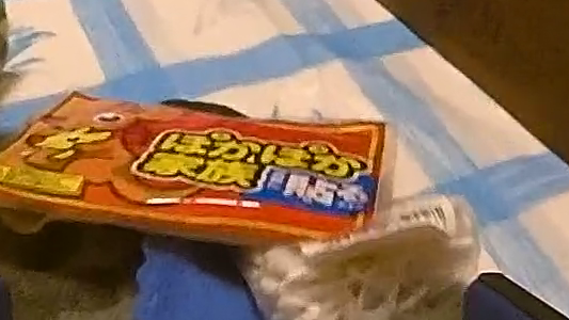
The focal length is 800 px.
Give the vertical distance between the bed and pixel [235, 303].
about 43 millimetres
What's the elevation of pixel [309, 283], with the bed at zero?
about 59 millimetres
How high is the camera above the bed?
about 246 millimetres
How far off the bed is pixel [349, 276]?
about 62 millimetres
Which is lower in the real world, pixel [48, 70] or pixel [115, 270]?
pixel [48, 70]
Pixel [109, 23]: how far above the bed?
about 0 millimetres
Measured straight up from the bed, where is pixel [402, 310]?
about 56 millimetres
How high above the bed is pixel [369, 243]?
about 67 millimetres
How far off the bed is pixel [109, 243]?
about 24 millimetres
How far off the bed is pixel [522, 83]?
about 20 millimetres
